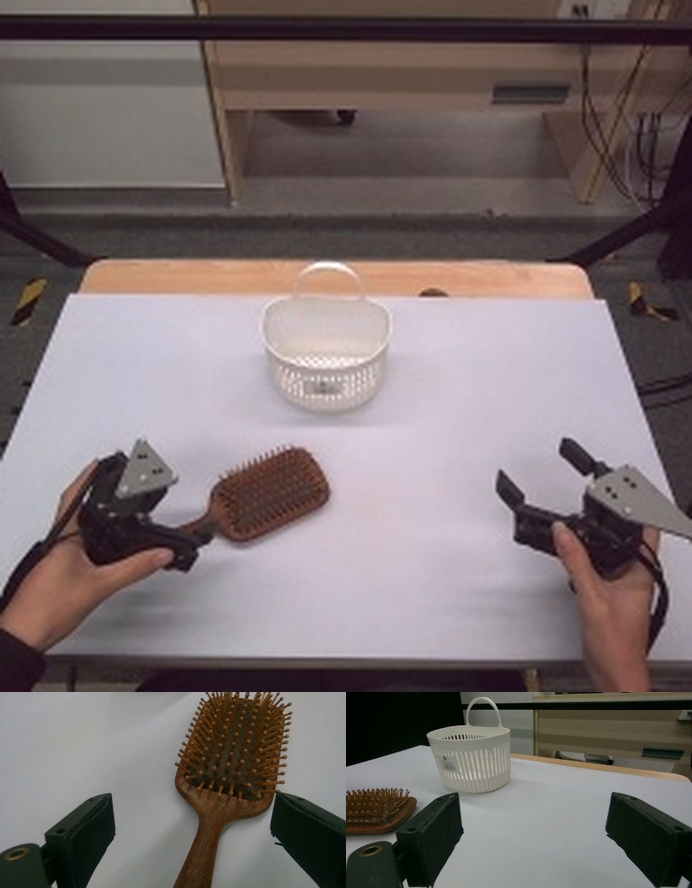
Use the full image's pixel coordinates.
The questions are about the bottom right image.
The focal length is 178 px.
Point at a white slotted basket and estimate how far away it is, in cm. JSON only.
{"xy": [470, 761], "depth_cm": 28.7}
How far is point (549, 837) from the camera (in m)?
0.221
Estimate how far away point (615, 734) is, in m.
1.252
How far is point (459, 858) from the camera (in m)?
0.199
